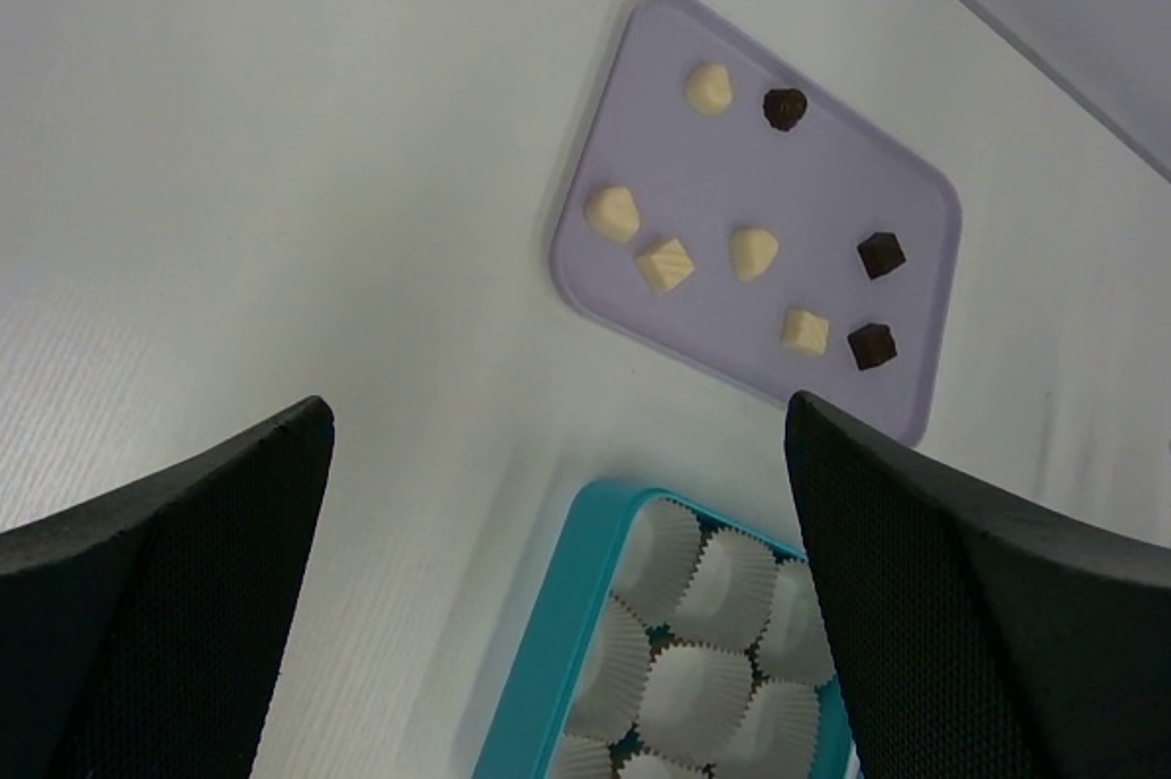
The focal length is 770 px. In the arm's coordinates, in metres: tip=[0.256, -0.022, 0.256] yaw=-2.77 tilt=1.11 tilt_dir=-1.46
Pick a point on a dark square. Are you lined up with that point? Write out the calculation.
Dark square: at (874, 347)
Going straight down, the gripper lands at: (320, 427)
Offset right in the picture ≈ 0.356 m
Offset up in the picture ≈ 0.054 m
Picture right, in the arm's axes = (cos(yaw), sin(yaw)) = (cos(-2.77), sin(-2.77)) = (-0.932, -0.363)
Picture up, in the arm's axes = (-sin(yaw), cos(yaw)) = (0.363, -0.932)
Move = offset right · picture right + offset up · picture up = 0.356 · (-0.932, -0.363) + 0.054 · (0.363, -0.932) = (-0.312, -0.180) m
Goal = tip + move = (0.256, -0.022) + (-0.312, -0.180) = (-0.056, -0.202) m
Length of the move = √((-0.312)² + (-0.180)²) = 0.360 m
Lined up (within 0.02 m)? 0.360 ≥ 0.02, so no
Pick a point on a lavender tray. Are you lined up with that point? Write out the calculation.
Lavender tray: at (827, 183)
Going straight down, the gripper lands at: (320, 427)
Offset right in the picture ≈ 0.332 m
Offset up in the picture ≈ 0.168 m
Picture right, in the arm's axes = (cos(yaw), sin(yaw)) = (cos(-2.77), sin(-2.77)) = (-0.932, -0.363)
Picture up, in the arm's axes = (-sin(yaw), cos(yaw)) = (0.363, -0.932)
Move = offset right · picture right + offset up · picture up = 0.332 · (-0.932, -0.363) + 0.168 · (0.363, -0.932) = (-0.248, -0.277) m
Goal = tip + move = (0.256, -0.022) + (-0.248, -0.277) = (0.008, -0.299) m
Length of the move = √((-0.248)² + (-0.277)²) = 0.372 m
Lined up (within 0.02 m)? 0.372 ≥ 0.02, so no
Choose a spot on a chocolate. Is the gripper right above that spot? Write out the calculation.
Chocolate: at (782, 105)
Going straight down, the gripper lands at: (320, 427)
Offset right in the picture ≈ 0.282 m
Offset up in the picture ≈ 0.211 m
Picture right, in the arm's axes = (cos(yaw), sin(yaw)) = (cos(-2.77), sin(-2.77)) = (-0.932, -0.363)
Picture up, in the arm's axes = (-sin(yaw), cos(yaw)) = (0.363, -0.932)
Move = offset right · picture right + offset up · picture up = 0.282 · (-0.932, -0.363) + 0.211 · (0.363, -0.932) = (-0.186, -0.299) m
Goal = tip + move = (0.256, -0.022) + (-0.186, -0.299) = (0.070, -0.321) m
Length of the move = √((-0.186)² + (-0.299)²) = 0.352 m
Lined up (within 0.02 m)? 0.352 ≥ 0.02, so no
